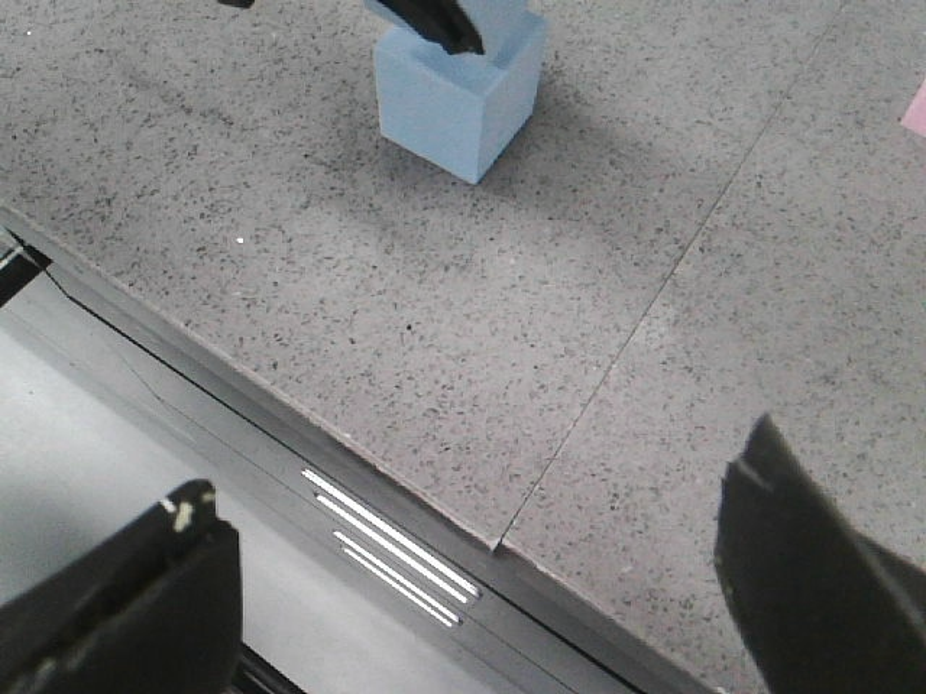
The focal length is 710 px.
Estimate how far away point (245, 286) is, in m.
0.328
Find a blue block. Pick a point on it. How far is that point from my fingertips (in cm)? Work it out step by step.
Where the fingertips would meet: pixel (476, 525), depth ≈ 11.7 cm
Blue block: pixel (455, 109), depth ≈ 32.3 cm
Ahead = object depth − fingertip depth = 32.3 − 11.7 = 20.6 cm
Right of the fingertips ≈ -0.5 cm
Down from the fingertips ≈ -13.2 cm
Straight-line distance = √(ahead² + right² + down²) = √(20.6² + (-0.5)² + (-13.2)²) = 24.5 cm
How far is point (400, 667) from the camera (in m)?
1.031
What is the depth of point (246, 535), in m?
1.097
